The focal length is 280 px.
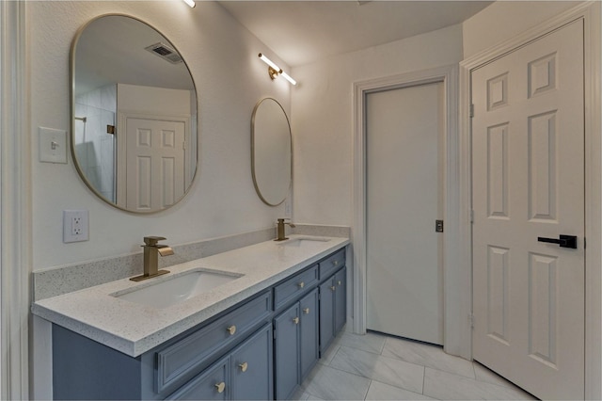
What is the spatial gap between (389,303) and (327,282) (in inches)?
29.5

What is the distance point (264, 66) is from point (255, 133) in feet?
2.06

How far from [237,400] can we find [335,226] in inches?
63.6

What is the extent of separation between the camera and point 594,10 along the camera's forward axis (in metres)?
1.38

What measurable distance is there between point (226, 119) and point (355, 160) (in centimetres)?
114

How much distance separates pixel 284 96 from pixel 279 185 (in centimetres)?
86

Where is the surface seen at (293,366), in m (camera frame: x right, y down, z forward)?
(-0.04, 0.92, 1.54)

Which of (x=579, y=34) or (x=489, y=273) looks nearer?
(x=579, y=34)

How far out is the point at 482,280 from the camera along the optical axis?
196 centimetres

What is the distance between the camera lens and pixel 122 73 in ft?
4.22

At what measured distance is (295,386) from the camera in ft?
5.11

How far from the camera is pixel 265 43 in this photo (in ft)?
7.62

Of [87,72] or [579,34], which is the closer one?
[87,72]

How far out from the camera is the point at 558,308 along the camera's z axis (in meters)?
1.55

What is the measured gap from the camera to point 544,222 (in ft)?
5.30

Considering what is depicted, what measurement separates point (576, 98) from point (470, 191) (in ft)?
2.52

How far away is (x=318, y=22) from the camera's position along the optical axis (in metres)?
2.04

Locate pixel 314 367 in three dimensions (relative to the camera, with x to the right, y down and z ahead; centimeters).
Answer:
(10, 117, 194)

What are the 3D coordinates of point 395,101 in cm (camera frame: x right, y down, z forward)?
(81, -85, 239)

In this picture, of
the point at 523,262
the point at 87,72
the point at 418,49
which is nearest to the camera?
the point at 87,72

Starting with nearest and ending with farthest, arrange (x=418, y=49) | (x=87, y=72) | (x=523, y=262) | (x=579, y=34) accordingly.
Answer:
(x=87, y=72), (x=579, y=34), (x=523, y=262), (x=418, y=49)

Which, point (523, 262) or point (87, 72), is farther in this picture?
point (523, 262)

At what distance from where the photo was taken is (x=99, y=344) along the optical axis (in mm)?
848
